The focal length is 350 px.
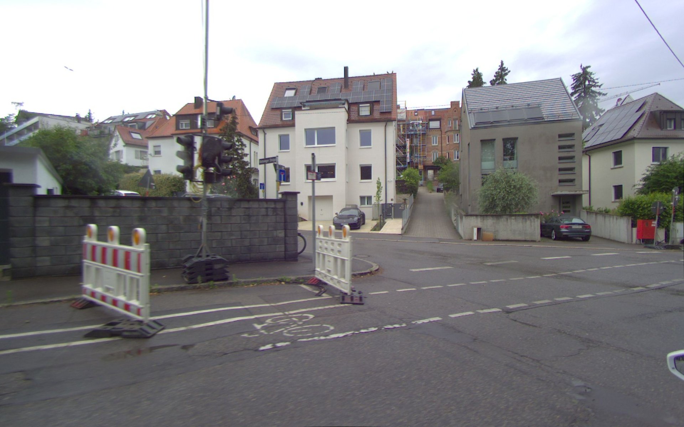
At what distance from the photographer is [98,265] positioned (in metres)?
5.21

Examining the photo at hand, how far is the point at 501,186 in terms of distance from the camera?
23.4 metres

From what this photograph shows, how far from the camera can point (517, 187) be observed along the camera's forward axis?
23.2 meters

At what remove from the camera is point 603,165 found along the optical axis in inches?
1317

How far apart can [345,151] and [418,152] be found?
34978 millimetres

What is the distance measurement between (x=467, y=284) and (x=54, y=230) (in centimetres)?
898

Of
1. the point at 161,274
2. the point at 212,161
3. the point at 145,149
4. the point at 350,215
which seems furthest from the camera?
the point at 145,149

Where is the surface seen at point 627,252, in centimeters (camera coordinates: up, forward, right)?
(-137, 1376, 1108)

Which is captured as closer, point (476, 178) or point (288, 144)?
point (476, 178)

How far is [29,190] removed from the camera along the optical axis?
23.9 feet

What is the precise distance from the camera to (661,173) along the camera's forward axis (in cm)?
2650

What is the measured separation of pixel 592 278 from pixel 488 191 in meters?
15.8

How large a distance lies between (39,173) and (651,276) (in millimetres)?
16128

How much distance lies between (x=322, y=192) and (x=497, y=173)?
14.5m

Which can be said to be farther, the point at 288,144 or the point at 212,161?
the point at 288,144

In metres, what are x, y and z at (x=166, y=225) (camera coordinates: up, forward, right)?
(-0.23, 8.58, -4.36)

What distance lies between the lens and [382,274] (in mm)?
8762

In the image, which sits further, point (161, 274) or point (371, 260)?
point (371, 260)

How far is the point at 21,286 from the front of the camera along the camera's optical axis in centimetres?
646

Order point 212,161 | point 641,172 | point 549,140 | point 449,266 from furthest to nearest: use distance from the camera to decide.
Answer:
1. point 641,172
2. point 549,140
3. point 449,266
4. point 212,161

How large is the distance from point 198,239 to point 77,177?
852cm

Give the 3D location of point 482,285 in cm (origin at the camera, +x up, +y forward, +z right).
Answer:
(-145, 760, 298)

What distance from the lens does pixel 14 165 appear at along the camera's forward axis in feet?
26.8
